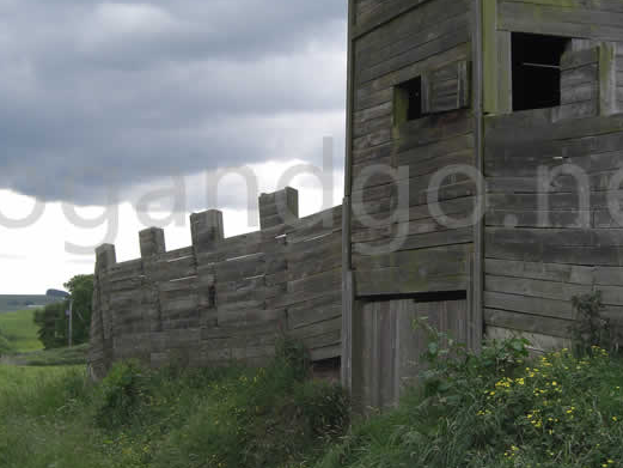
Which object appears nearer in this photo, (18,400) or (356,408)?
(356,408)

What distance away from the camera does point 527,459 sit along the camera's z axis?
295 inches

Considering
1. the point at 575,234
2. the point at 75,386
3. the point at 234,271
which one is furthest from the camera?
the point at 75,386

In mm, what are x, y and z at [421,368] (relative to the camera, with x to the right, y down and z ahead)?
(1321, 1603, 11366)

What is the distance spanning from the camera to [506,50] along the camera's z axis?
424 inches

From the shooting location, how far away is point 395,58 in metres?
12.5

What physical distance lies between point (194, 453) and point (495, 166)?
586cm

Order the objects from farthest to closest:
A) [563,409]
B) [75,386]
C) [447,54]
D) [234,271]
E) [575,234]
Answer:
[75,386] → [234,271] → [447,54] → [575,234] → [563,409]

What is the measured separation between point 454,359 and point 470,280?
5.70 ft

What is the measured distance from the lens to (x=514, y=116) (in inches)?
403

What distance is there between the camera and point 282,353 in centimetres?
1479

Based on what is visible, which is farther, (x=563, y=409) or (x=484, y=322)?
(x=484, y=322)

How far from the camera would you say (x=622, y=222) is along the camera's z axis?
8.83 metres

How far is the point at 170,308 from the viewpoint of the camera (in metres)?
19.0

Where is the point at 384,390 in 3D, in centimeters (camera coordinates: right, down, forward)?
(95, 203, 1234)

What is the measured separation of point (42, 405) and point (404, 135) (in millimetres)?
11607

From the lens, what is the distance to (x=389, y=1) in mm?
12600

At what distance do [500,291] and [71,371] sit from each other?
1427 centimetres

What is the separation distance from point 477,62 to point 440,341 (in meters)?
3.37

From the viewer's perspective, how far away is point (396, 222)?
40.1 feet

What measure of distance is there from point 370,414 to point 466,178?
3563mm

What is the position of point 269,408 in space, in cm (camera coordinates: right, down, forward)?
(-57, 242, 1335)

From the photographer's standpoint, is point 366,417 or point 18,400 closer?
point 366,417
